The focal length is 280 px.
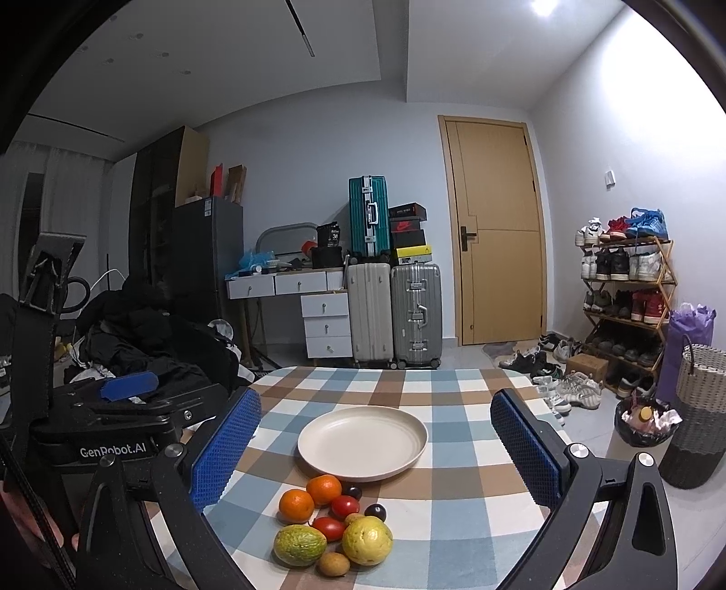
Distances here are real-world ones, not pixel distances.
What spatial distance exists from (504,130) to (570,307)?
1.828 metres

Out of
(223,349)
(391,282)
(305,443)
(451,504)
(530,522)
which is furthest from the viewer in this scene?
(391,282)

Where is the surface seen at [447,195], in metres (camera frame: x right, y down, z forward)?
(0.634, -1.069, 2.294)

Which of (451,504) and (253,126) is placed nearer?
(451,504)

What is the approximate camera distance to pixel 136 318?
62.7cm

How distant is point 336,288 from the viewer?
6.579ft

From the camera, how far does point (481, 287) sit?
241.6cm

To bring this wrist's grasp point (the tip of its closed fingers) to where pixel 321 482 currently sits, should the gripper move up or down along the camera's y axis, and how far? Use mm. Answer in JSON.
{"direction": "down", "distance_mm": 158}

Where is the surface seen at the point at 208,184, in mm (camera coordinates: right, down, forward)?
(-1822, -1416, 2386)

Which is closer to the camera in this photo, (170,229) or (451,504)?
(451,504)

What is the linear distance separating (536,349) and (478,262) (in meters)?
0.931

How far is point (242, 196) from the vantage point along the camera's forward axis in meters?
2.393

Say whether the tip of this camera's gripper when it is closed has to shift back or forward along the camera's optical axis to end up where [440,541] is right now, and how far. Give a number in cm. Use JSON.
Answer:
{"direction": "forward", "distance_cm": 8.4}

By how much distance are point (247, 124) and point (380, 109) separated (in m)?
1.441

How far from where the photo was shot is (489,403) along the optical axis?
0.513 meters

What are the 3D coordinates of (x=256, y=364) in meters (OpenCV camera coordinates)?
(-1.049, 0.431, 2.244)

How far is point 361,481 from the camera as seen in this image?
0.307 meters

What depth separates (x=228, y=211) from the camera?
2131 millimetres

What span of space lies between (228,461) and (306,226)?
247.7 cm

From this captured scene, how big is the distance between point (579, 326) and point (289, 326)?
2.600 metres

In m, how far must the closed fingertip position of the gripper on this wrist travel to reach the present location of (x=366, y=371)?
0.638

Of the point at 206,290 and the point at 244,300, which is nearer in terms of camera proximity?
the point at 206,290

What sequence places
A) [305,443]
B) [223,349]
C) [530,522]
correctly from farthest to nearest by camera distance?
[223,349] > [305,443] > [530,522]

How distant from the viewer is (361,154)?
7.460ft

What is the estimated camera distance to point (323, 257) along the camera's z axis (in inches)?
79.18

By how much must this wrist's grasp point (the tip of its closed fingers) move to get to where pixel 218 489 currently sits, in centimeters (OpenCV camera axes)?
(-5.3, 2.0, -6.2)

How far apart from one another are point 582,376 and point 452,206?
69.77 inches
